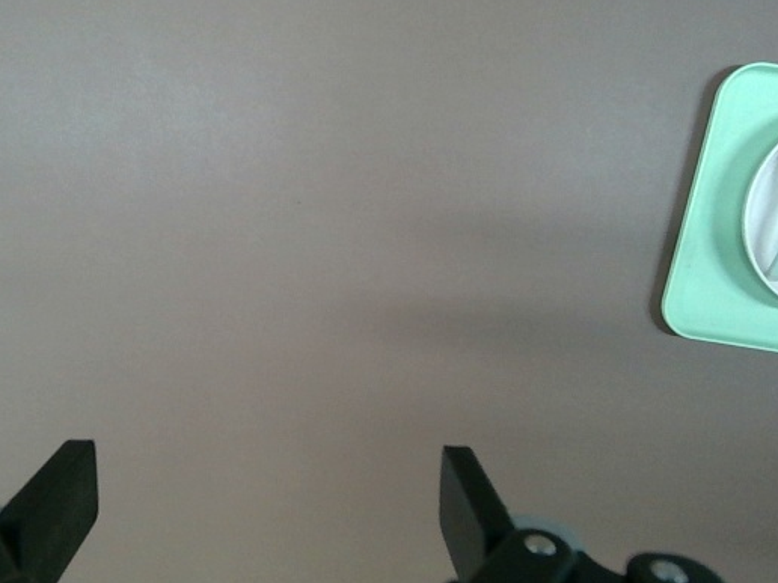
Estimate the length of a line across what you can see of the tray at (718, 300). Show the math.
True size ≈ 25.2 cm
Edge pixels: (722, 83), (722, 342)
Apparent size = 342 - 83 = 259 px
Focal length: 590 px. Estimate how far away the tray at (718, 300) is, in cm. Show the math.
Distance = focal length · true size / apparent size = 590 · 25.2 / 259 = 57.4 cm
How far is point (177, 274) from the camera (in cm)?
59.3
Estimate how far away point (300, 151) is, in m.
0.570
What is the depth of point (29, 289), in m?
0.601
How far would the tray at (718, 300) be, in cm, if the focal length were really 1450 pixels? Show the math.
Distance = focal length · true size / apparent size = 1450 · 25.2 / 259 = 141.1 cm
